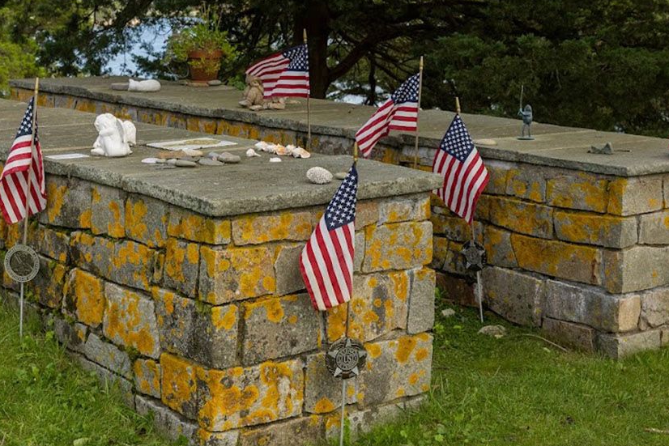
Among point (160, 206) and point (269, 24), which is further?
point (269, 24)

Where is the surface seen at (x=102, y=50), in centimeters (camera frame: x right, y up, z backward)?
(-294, 219, -1328)

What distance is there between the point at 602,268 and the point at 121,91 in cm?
527

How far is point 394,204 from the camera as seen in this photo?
16.2ft

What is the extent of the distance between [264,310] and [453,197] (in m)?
2.24

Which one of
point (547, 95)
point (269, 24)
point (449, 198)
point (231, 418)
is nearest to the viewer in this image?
point (231, 418)

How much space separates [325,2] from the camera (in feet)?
39.7

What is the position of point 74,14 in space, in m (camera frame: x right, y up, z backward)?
(-3.27, 2.62, -13.09)

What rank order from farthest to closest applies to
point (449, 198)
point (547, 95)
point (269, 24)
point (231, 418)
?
point (269, 24)
point (547, 95)
point (449, 198)
point (231, 418)

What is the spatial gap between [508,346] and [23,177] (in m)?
2.97

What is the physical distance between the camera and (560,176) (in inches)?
248

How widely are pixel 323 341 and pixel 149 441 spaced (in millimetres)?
874

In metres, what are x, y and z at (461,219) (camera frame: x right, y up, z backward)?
(0.82, 0.02, -6.97)

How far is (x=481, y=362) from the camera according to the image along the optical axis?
608 centimetres

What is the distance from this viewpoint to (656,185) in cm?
620

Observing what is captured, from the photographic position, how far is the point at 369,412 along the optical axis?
16.3 ft

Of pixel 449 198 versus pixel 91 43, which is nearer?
pixel 449 198

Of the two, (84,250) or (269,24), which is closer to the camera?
(84,250)

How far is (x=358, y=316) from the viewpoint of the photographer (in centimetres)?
483

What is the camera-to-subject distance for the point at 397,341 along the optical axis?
5.04 meters

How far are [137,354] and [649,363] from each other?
303 centimetres

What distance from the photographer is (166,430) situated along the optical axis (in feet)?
15.2

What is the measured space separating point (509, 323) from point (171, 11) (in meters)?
6.87
